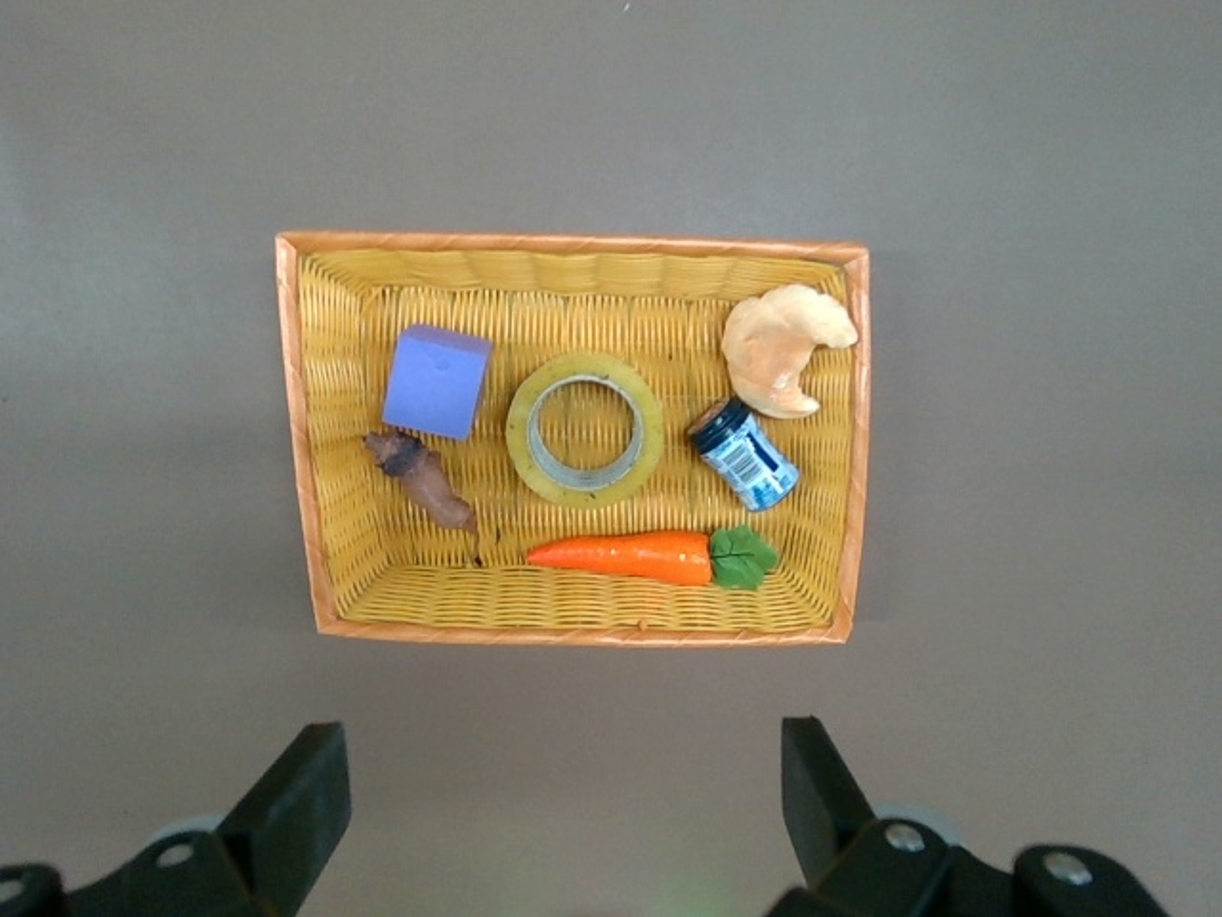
estimated width of the yellow tray ... 0.395 metres
the tape grip opening ... 0.109 metres
the tape depth from viewpoint ... 0.536 metres
